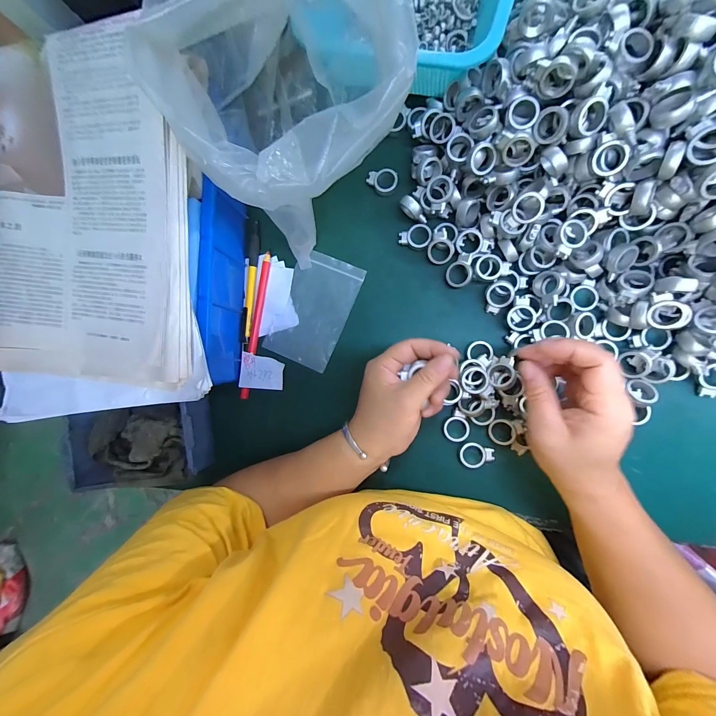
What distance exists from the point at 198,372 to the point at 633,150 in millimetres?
400

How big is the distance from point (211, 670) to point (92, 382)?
26.5cm

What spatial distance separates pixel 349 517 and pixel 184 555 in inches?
4.41

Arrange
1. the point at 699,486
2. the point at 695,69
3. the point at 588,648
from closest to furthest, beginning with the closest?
the point at 588,648 → the point at 695,69 → the point at 699,486

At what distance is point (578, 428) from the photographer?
21.6 cm

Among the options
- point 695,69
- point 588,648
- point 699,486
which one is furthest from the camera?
point 699,486

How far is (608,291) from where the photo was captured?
0.964 ft

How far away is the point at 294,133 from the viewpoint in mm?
216

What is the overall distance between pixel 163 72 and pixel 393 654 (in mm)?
382

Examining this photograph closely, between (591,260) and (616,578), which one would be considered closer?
(616,578)

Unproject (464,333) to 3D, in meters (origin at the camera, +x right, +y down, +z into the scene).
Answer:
(0.112, -0.026, 0.326)

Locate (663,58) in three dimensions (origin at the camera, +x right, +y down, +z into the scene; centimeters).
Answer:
(22.8, -22.4, 23.1)

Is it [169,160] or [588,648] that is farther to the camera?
[169,160]

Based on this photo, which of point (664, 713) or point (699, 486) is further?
point (699, 486)

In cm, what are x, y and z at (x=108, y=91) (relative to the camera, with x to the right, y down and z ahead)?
(-18.8, -20.1, 23.3)

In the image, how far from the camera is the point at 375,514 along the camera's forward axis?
0.243 m

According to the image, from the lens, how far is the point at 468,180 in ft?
1.002

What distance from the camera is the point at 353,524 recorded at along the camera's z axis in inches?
9.20

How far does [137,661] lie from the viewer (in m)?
0.138

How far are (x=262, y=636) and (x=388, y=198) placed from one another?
37.0 centimetres

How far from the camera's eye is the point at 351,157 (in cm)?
23.0

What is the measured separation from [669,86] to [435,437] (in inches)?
13.32

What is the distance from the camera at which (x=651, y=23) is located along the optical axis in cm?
23.6
